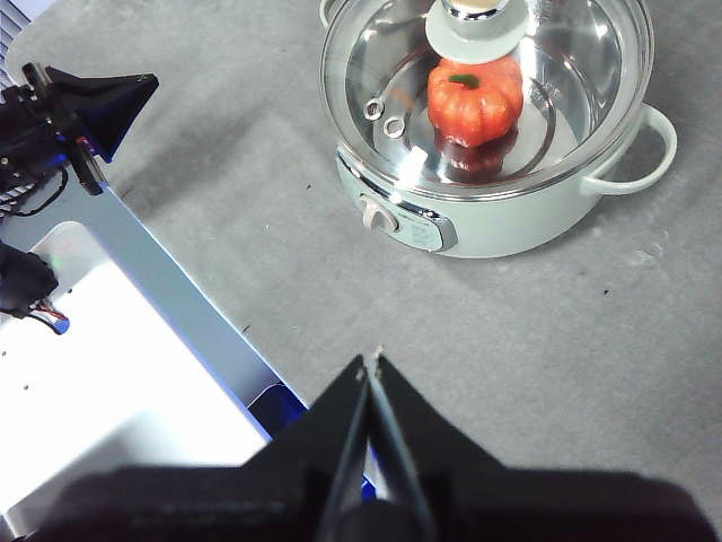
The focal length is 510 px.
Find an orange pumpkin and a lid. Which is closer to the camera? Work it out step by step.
Orange pumpkin: at (474, 101), depth ≈ 39.9 cm
Lid: at (564, 68), depth ≈ 44.5 cm
Comparison: 39.9 < 44.5
Closer: orange pumpkin
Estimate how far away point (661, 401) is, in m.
0.404
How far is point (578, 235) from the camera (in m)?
0.458
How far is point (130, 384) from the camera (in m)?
0.498
